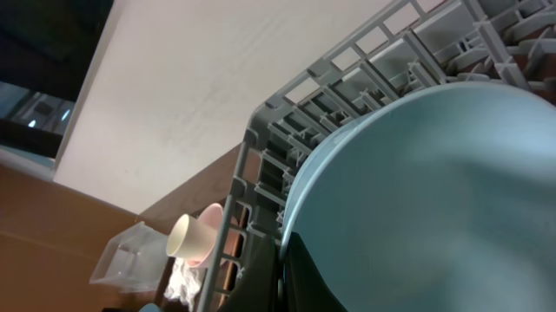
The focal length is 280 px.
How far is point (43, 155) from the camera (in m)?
1.06
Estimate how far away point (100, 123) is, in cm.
75.8
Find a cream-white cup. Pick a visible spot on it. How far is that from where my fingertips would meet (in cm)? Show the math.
Where the fingertips would meet: pixel (274, 258), depth ≈ 9.5 cm
Cream-white cup: pixel (192, 237), depth ≈ 47.0 cm
Ahead = object depth − fingertip depth = 47.0 − 9.5 = 37.5 cm
Right of the fingertips ≈ -13.9 cm
Down from the fingertips ≈ 10.4 cm
Distance = √(ahead² + right² + down²) = √(37.5² + (-13.9)² + 10.4²) = 41.3 cm
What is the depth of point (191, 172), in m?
0.90
